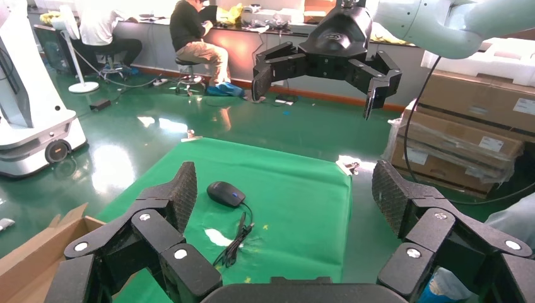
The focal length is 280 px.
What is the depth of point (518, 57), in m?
1.73
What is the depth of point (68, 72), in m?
3.98
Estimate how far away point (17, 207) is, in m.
1.76
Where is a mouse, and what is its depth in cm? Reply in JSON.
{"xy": [223, 192], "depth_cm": 70.1}
